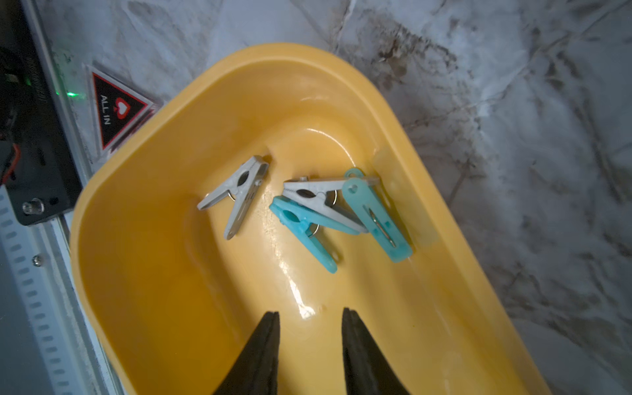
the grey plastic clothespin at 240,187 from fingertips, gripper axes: Left by 5cm; up by 3cm; forward by 7cm
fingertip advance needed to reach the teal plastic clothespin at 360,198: 4cm
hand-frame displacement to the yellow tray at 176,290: Left by 9cm; down by 3cm; forward by 4cm
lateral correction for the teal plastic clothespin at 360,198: Right
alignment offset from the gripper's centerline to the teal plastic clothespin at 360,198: Right by 2cm; up by 4cm
